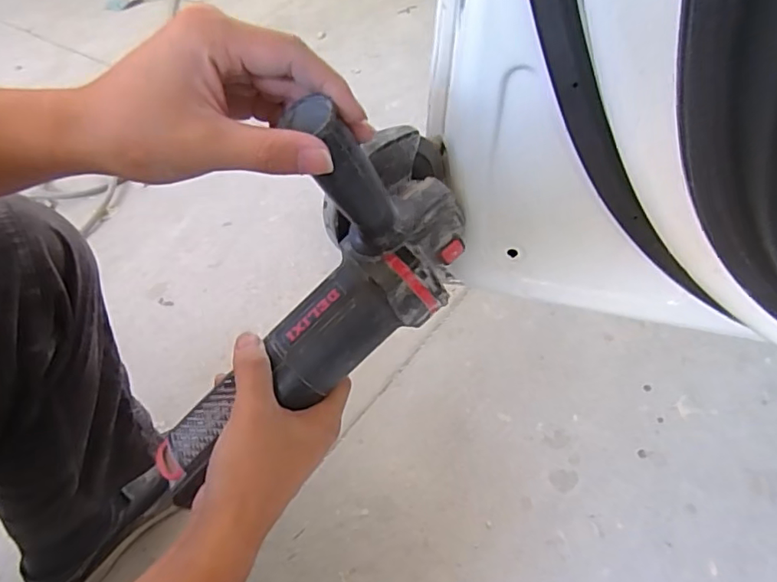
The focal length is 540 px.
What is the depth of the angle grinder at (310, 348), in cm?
34.0
